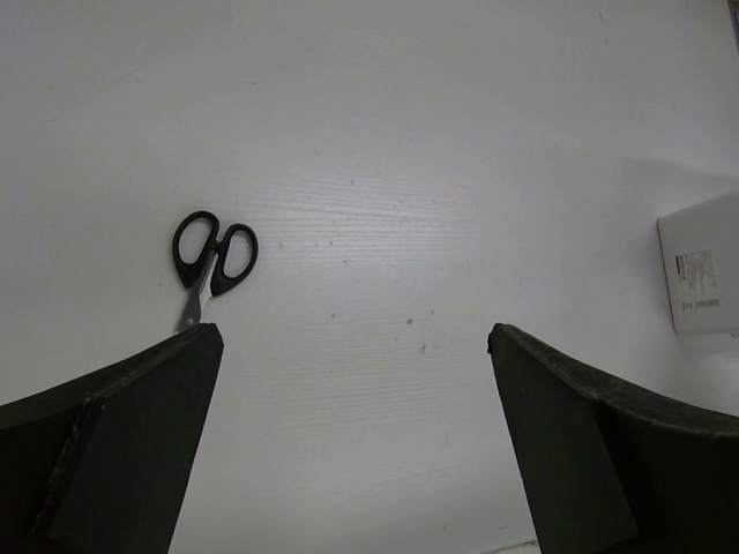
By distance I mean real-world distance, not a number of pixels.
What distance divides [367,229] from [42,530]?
0.35 meters

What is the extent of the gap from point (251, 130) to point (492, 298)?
0.27 m

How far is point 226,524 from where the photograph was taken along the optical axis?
330mm

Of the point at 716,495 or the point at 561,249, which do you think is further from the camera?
the point at 561,249

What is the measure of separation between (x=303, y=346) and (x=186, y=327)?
91mm

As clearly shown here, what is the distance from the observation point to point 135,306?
13.17 inches

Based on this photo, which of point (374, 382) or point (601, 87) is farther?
point (601, 87)

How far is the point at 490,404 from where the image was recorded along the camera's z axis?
0.42 m

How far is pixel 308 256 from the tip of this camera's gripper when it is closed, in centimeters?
24.4

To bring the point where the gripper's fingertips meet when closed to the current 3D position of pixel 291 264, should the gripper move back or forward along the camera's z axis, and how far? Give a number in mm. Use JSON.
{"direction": "forward", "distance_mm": 230}

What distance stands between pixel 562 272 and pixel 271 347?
0.31 metres

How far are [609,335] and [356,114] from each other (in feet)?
1.14

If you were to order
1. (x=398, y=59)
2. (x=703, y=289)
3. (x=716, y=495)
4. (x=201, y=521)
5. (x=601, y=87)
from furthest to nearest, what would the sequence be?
(x=601, y=87) → (x=703, y=289) → (x=398, y=59) → (x=201, y=521) → (x=716, y=495)

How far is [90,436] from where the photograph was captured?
0.270 ft

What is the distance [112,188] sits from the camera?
1.124 feet

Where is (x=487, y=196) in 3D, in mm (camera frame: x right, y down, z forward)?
(117, -88, 458)

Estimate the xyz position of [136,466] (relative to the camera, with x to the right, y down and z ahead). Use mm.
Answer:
(-52, 40, 98)

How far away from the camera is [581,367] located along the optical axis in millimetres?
102

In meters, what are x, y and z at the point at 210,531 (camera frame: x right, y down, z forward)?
(-0.118, 0.180, 0.326)

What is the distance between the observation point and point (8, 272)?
311mm

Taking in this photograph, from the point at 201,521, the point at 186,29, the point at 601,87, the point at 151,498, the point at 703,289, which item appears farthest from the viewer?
the point at 601,87

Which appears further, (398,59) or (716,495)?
(398,59)

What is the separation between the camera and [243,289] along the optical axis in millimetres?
363

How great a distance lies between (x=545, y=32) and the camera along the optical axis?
52.6cm

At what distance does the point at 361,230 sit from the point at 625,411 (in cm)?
34.1

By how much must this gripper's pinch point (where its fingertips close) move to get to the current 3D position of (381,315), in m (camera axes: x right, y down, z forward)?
(0.014, 0.012, 0.249)

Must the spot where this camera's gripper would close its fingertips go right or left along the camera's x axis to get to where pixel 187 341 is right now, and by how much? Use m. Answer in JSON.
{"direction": "left", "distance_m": 0.046}
